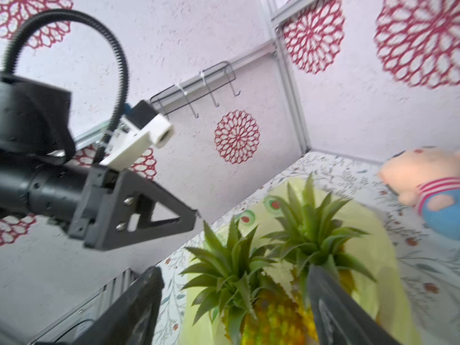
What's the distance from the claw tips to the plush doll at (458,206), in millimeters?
Roughly 368 millimeters.
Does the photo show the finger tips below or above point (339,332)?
Above.
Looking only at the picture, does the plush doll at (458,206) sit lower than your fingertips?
No.
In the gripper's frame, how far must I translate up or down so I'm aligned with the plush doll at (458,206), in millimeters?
Down 81 millimeters.
